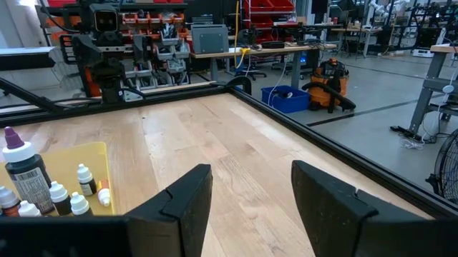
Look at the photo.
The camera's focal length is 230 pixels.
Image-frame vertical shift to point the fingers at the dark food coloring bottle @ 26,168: down
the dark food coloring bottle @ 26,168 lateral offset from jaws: 25 cm left
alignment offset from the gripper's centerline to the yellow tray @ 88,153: 22 cm left, 10 cm down
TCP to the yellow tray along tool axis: 21 cm
